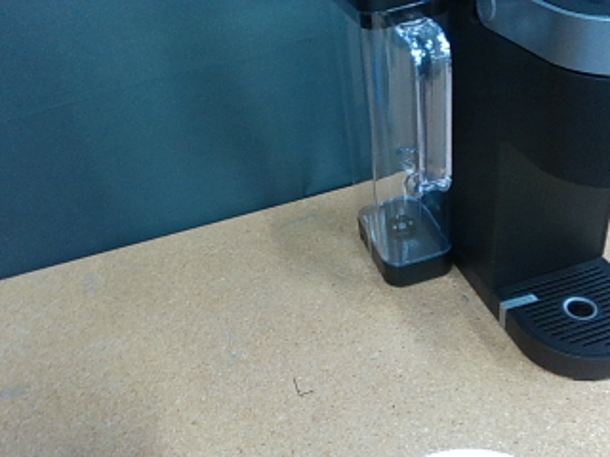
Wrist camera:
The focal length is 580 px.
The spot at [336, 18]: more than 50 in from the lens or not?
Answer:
No
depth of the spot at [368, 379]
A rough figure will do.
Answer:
Its depth is about 53 cm.
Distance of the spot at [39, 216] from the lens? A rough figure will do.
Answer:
Maybe 71 cm.
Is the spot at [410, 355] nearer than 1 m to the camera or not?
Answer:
Yes
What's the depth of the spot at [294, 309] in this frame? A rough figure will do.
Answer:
Roughly 61 cm from the viewpoint.
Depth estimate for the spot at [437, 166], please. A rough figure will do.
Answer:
The depth is 49 cm.
